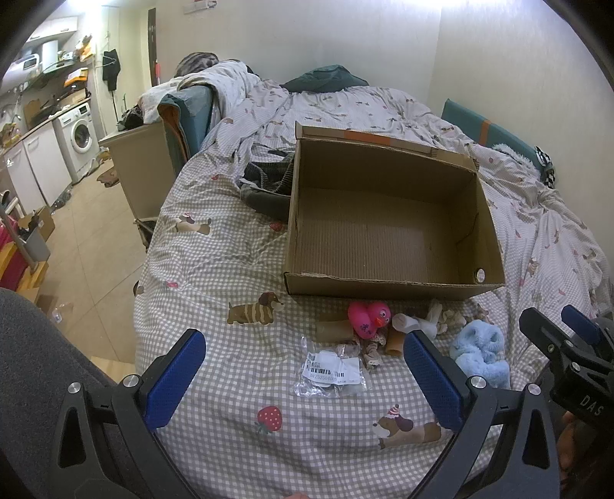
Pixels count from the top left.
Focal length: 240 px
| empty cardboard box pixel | 388,286 |
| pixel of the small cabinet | 142,165 |
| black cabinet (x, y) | no black cabinet in view |
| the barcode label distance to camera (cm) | 20.2 |
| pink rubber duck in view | Y |
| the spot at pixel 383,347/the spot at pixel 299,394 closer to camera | spot at pixel 299,394 |
